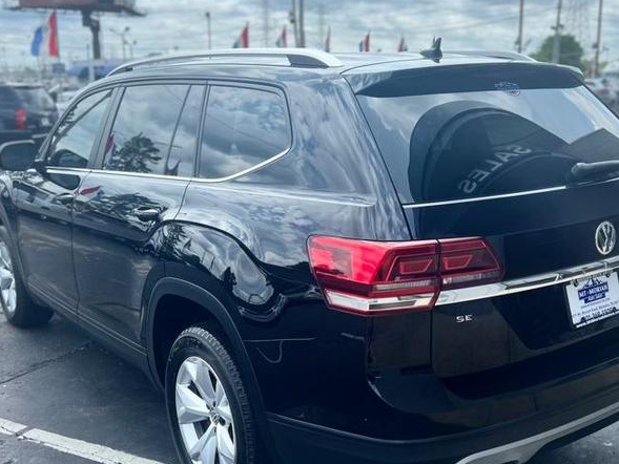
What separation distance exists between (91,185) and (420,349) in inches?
91.5

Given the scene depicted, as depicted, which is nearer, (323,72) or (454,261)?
(454,261)

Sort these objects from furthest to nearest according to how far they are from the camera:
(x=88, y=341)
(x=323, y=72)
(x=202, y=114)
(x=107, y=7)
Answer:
1. (x=107, y=7)
2. (x=88, y=341)
3. (x=202, y=114)
4. (x=323, y=72)

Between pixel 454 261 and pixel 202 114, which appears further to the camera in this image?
pixel 202 114

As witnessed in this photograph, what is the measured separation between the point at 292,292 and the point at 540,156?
1.04m

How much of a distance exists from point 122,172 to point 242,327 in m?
1.42

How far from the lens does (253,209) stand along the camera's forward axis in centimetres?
292

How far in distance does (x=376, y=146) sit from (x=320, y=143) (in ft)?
0.84

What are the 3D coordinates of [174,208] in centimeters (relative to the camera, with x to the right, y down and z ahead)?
(-57, -10, 335)

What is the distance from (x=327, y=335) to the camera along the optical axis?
2.55 meters

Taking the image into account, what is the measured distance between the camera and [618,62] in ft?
223

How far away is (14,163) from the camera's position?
5243 mm

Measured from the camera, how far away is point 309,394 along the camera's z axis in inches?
104

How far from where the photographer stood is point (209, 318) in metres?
3.23

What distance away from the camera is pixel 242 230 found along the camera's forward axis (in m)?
2.92

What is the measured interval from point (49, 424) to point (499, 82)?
284cm

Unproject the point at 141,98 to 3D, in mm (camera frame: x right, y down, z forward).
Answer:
(-843, -673, 4017)

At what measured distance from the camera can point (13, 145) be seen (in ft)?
17.2

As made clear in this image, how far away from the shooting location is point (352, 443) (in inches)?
101

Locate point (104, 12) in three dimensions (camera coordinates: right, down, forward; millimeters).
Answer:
(-16071, -17306, 63081)

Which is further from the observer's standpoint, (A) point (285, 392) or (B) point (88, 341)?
(B) point (88, 341)

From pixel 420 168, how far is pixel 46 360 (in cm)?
338

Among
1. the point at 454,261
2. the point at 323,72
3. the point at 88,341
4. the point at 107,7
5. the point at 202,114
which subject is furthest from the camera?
the point at 107,7
